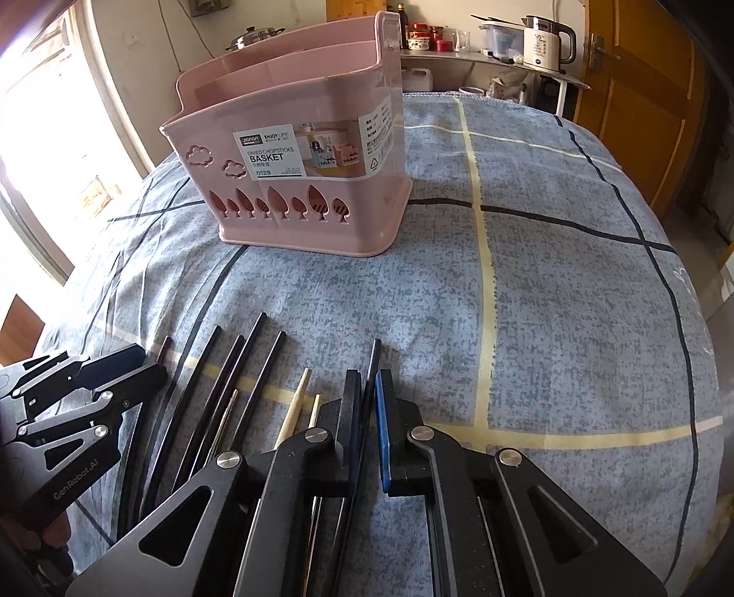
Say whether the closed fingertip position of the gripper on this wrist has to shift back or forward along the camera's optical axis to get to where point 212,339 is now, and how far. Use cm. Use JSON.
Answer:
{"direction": "forward", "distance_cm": 2.2}

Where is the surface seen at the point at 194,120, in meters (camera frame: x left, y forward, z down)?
(0.097, 0.112, -0.107)

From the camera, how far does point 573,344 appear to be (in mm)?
118

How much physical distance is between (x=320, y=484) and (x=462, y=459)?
3.8cm

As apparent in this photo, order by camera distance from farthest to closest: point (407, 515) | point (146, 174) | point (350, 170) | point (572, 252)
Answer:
point (146, 174), point (572, 252), point (350, 170), point (407, 515)

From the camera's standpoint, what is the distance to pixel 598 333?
118mm

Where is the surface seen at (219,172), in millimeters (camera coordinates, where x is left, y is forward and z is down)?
(93, 148, -87)

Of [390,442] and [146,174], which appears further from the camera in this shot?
[146,174]

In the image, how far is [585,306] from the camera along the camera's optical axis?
0.128m

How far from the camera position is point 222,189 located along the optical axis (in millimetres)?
162

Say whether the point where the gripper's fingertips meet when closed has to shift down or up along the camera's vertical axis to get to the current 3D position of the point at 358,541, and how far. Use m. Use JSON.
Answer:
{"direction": "down", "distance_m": 0.061}

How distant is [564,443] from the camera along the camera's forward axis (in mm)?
95

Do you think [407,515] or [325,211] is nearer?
[407,515]

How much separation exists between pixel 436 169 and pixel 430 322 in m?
0.151

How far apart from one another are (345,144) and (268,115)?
42mm

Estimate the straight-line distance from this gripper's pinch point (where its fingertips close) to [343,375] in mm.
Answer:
13

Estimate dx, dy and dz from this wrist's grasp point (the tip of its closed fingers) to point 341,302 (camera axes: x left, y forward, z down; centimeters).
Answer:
(1.4, 2.5, -4.0)

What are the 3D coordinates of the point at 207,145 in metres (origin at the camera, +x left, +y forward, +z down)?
(0.094, 0.129, -0.098)

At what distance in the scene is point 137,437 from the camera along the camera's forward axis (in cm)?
12.1

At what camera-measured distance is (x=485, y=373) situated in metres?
0.121

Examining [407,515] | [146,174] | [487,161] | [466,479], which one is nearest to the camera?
[466,479]

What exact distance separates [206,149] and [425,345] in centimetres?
17.1

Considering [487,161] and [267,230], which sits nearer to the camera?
[267,230]

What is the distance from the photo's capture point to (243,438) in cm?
12.0

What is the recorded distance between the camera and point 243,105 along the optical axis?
102mm

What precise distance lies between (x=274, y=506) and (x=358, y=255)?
14.6 cm
